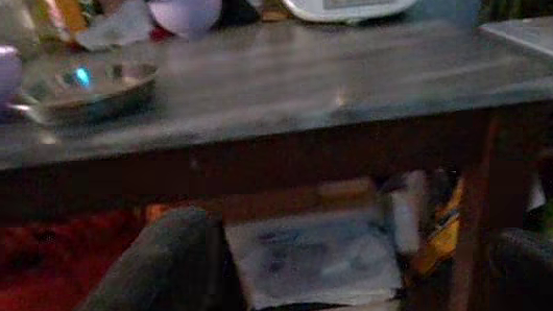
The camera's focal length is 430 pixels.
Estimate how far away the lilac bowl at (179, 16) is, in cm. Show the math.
Real size ≈ 12.0 cm
Edges: (155, 19), (219, 13)
Size in the image = √((219 − 155)² + (19 − 13)²) = 64 px
Distance from the camera = focal length × real size / size in the image = 430 × 12.0 / 64 = 80.6 cm
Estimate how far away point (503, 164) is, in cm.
48.8
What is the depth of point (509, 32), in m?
0.63
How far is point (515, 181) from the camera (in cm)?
50.3
